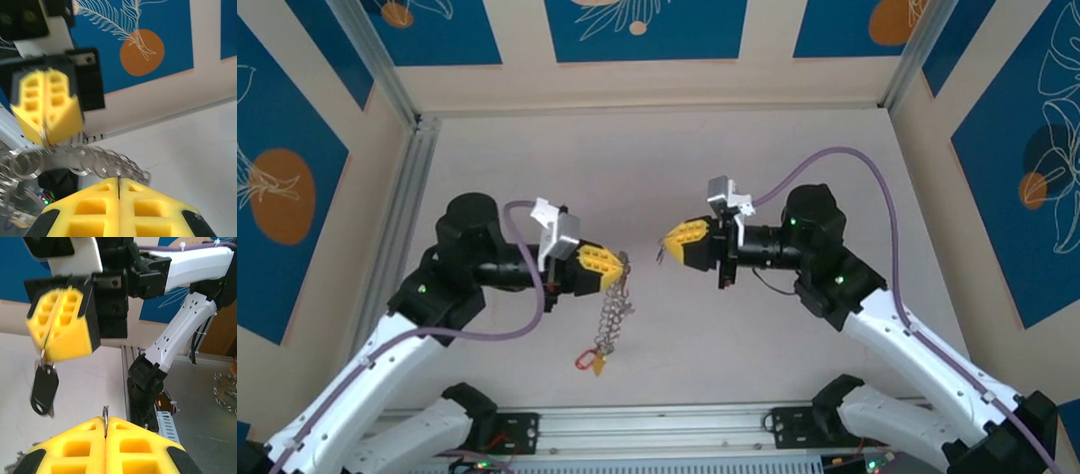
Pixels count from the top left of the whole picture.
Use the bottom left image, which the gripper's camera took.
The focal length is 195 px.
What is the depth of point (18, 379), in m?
0.578
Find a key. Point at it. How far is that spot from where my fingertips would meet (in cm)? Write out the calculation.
Where the fingertips would meet: pixel (106, 427), depth ≈ 9.4 cm
Key: pixel (44, 390), depth ≈ 14.2 cm
Forward = object depth - fingertip depth = 14.2 - 9.4 = 4.8 cm
Right of the fingertips ≈ -4.5 cm
Down from the fingertips ≈ -0.9 cm
Straight-line distance = √(forward² + right² + down²) = √(4.8² + (-4.5)² + (-0.9)²) = 6.6 cm
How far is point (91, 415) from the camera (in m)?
0.507
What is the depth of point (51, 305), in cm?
15.9
